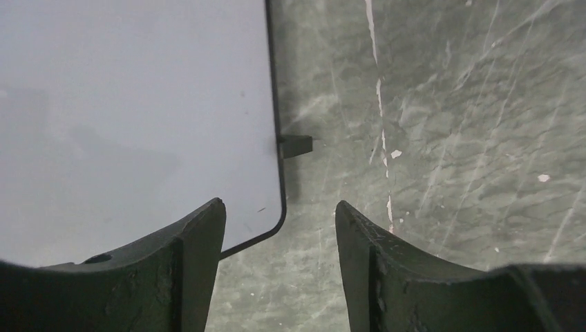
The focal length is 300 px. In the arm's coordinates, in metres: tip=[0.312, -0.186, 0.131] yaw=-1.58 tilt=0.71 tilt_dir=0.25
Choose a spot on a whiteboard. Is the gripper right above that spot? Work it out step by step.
Whiteboard: pixel (139, 133)
Going straight down, the gripper lands at: (315, 159)
Error right in the picture: about -0.092 m
Error up in the picture: about 0.030 m
Picture right, in the arm's axes = (cos(yaw), sin(yaw)) = (cos(-1.58), sin(-1.58)) = (-0.009, -1.000)
Picture up, in the arm's axes = (-sin(yaw), cos(yaw)) = (1.000, -0.009)
Move = error right * picture right + error up * picture up = -0.092 * (-0.009, -1.000) + 0.030 * (1.000, -0.009) = (0.031, 0.092) m
Goal = tip + move = (0.312, -0.186) + (0.031, 0.092) = (0.343, -0.094) m
Distance to move = sqrt(0.031^2 + 0.092^2) = 0.097 m
Lined up (within 0.02 m)? 0.097 >= 0.02, so no
